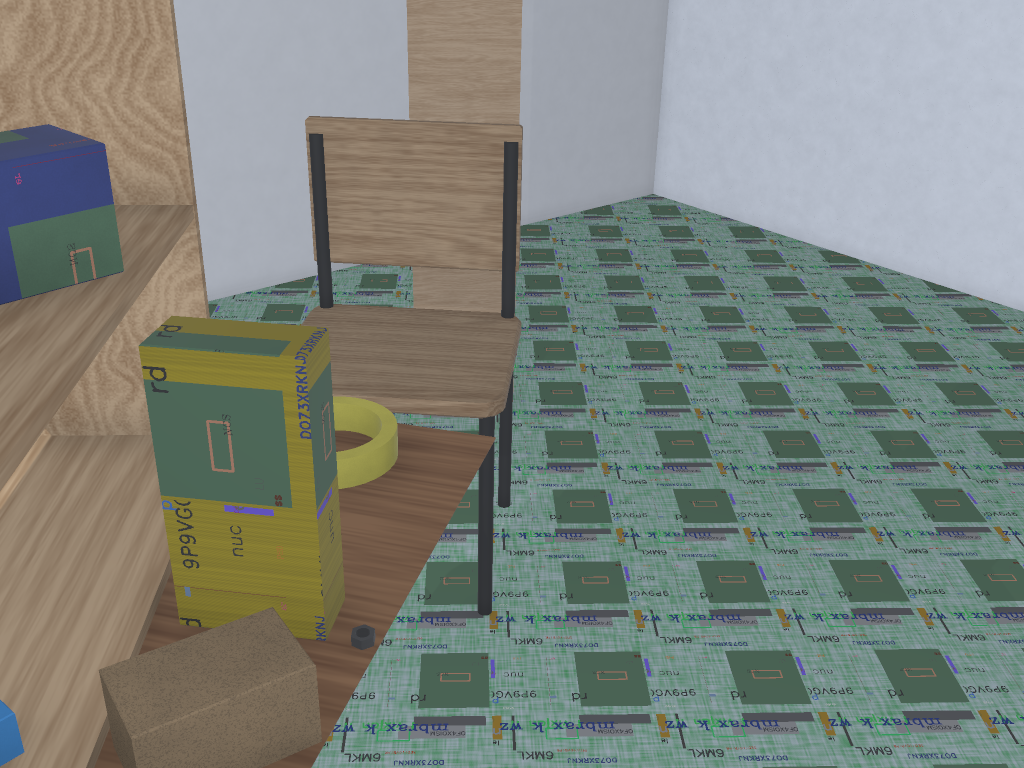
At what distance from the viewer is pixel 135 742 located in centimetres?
47.5

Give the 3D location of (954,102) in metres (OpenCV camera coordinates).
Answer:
(1.451, -0.923, 3.487)

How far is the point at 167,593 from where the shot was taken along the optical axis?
2.121ft

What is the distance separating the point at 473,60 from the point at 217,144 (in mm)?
1159

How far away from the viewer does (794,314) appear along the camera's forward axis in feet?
11.273

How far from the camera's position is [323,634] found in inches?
23.92

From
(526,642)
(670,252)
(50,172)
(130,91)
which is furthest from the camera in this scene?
(670,252)

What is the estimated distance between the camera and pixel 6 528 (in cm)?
68.9

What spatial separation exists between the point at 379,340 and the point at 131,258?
1.440m

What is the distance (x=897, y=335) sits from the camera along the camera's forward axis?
3300mm

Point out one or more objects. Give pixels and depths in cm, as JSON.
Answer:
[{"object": "box", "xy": [247, 470], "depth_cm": 56.5}]

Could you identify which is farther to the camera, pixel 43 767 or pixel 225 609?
pixel 225 609

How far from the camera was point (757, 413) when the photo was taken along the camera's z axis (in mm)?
2816

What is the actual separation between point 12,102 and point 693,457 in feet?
6.865

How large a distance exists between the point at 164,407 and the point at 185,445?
24 mm

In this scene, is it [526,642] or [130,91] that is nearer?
[130,91]

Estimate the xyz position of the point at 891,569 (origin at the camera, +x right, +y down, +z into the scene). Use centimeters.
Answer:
(78.7, 38.5, 220.5)

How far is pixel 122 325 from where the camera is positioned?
0.762m
